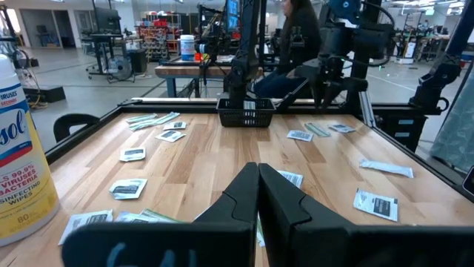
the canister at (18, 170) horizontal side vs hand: left
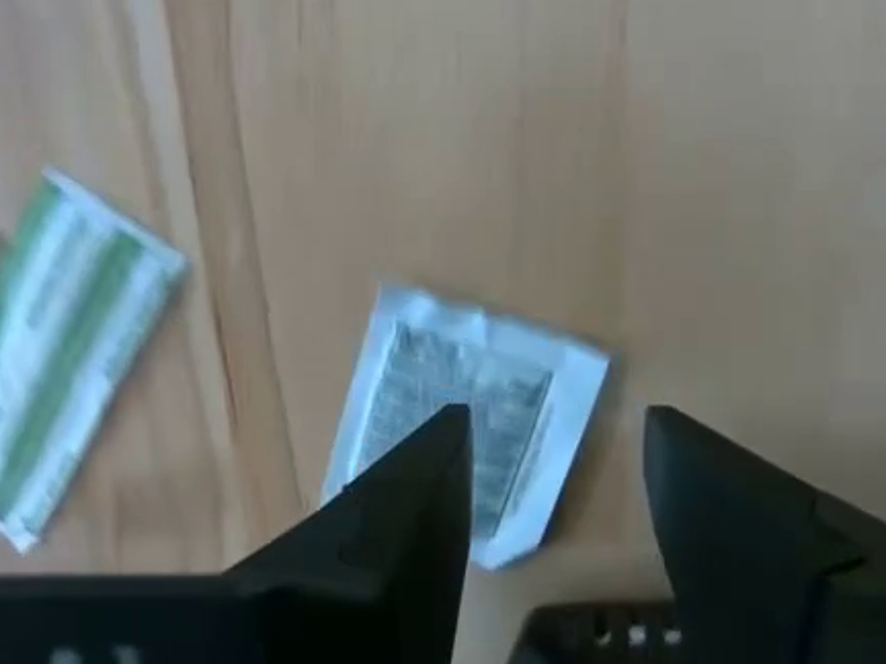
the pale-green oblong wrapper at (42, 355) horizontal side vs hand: left
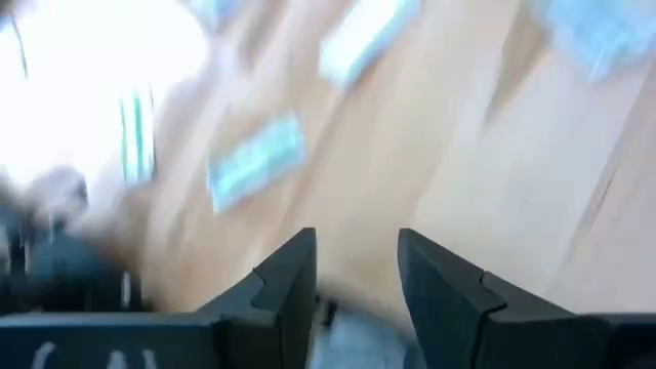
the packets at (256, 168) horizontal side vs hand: left
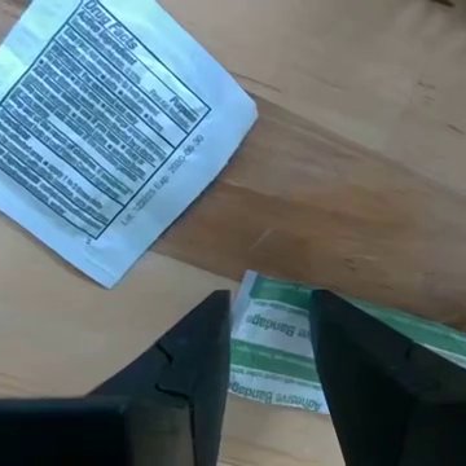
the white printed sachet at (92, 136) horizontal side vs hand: left
